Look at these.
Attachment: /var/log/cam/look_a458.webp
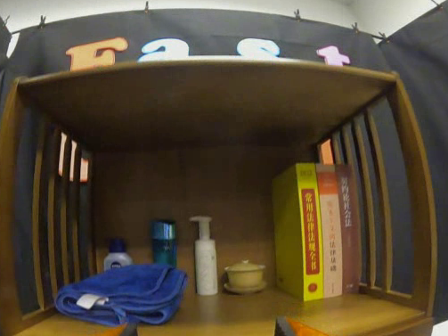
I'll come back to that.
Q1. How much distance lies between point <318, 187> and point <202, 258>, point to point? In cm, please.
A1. about 30.1 centimetres

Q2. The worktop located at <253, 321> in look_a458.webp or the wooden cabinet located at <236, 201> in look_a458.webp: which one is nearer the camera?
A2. the worktop

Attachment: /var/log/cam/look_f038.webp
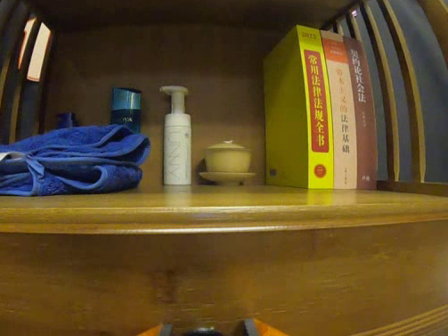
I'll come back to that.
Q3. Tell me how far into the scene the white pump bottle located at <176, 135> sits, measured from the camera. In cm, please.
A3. about 49.3 centimetres

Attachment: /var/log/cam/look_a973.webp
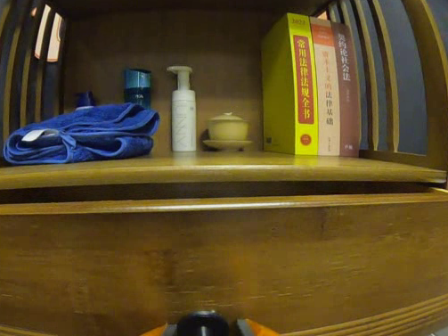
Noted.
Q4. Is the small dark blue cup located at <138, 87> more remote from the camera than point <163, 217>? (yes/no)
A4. yes

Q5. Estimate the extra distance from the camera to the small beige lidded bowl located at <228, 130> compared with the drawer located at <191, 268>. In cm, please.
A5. about 38.9 centimetres

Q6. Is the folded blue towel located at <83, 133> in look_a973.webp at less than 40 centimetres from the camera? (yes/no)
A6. yes

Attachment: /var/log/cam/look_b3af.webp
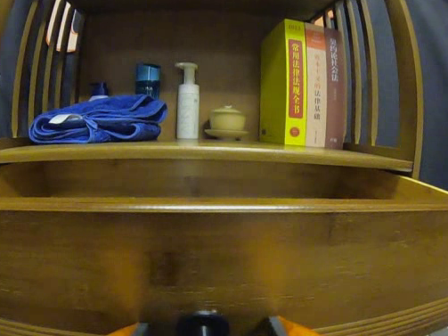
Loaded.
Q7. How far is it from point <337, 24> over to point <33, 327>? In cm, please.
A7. about 72.9 centimetres

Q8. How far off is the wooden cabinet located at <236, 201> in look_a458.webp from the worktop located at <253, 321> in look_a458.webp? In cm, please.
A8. about 37.0 centimetres

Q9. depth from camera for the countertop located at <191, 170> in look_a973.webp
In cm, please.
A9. about 23.9 centimetres

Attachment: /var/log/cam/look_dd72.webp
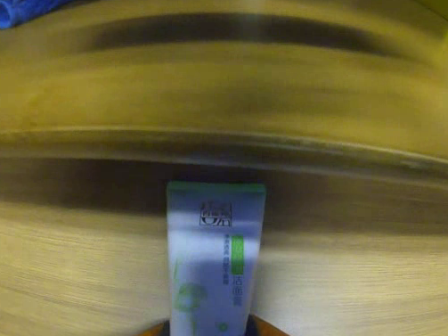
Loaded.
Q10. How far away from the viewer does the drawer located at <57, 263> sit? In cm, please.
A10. about 16.5 centimetres

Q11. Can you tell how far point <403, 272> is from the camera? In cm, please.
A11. about 16.5 centimetres

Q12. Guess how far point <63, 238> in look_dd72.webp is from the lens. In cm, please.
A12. about 17.6 centimetres

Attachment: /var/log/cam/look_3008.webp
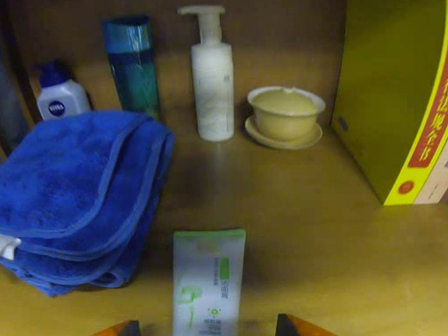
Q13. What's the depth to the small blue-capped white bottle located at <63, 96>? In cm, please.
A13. about 33.1 centimetres

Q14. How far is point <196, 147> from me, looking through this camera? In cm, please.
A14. about 36.3 centimetres

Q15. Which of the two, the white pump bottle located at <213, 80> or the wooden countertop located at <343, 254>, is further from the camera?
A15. the white pump bottle

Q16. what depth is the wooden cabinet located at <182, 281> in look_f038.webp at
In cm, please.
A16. about 14.2 centimetres

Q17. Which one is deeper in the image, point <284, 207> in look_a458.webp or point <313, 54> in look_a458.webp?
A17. point <313, 54> in look_a458.webp

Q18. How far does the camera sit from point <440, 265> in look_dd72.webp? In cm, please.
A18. about 16.6 centimetres

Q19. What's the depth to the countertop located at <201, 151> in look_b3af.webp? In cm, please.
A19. about 30.1 centimetres

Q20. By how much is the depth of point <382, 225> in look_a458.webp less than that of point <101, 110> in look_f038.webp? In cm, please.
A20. 8.3 centimetres

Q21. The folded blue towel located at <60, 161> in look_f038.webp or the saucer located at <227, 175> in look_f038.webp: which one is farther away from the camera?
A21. the saucer

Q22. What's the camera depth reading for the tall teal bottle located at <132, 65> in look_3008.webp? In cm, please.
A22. about 31.7 centimetres

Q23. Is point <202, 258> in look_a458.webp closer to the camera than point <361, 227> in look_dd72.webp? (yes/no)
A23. no

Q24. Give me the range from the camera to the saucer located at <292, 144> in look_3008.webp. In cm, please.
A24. about 34.0 centimetres

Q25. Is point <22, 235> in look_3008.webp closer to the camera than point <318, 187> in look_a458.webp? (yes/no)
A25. yes

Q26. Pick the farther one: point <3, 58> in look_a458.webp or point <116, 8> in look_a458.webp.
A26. point <116, 8> in look_a458.webp

